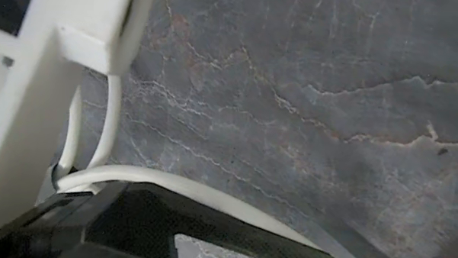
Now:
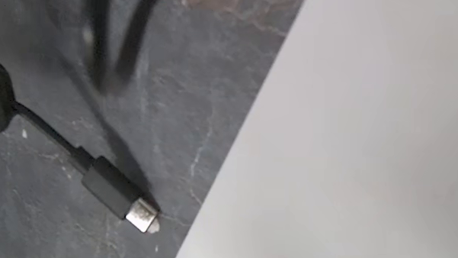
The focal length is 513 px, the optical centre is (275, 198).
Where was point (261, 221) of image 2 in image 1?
out of view
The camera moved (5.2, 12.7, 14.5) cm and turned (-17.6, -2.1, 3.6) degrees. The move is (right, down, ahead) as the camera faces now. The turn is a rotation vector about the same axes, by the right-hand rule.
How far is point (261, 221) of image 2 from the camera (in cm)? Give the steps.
Match in image 1: out of view, so can't triangulate
Depth ≈ 11.0 cm
